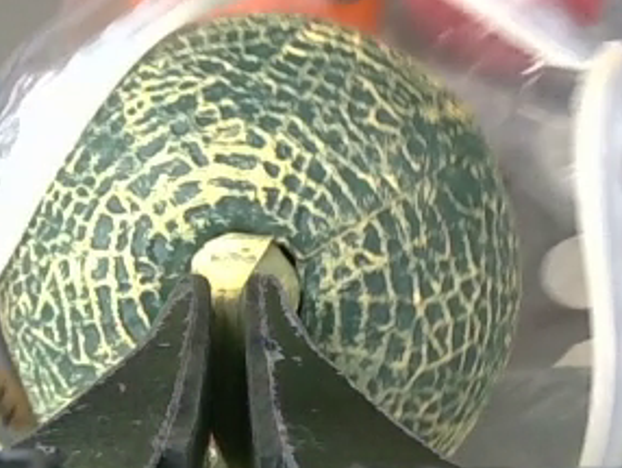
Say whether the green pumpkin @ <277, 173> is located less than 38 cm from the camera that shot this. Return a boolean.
True
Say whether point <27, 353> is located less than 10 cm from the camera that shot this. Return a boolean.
False
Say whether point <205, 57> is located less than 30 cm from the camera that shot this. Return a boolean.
True
